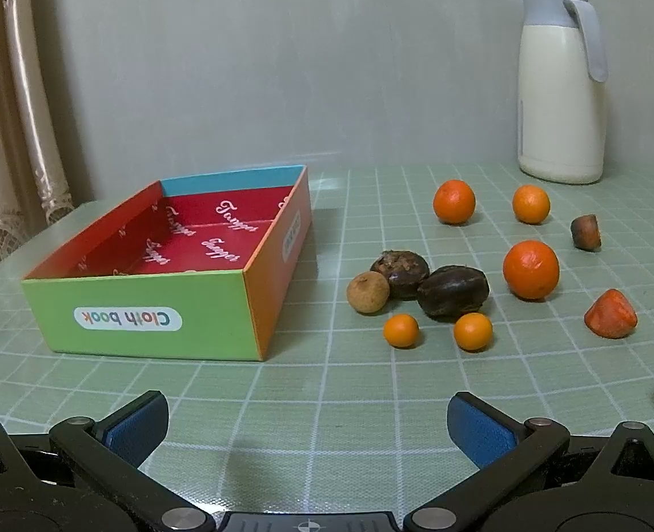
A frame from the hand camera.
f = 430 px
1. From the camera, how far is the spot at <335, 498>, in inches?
About 5.8 in.
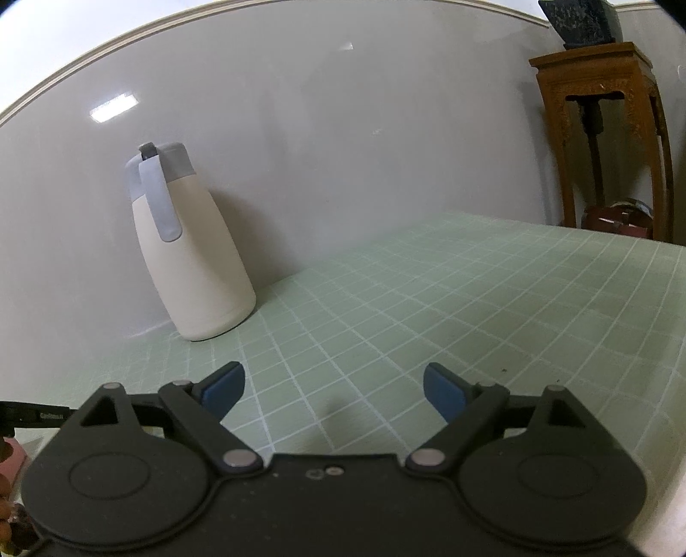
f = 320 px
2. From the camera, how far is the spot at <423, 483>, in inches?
About 1.9 in.
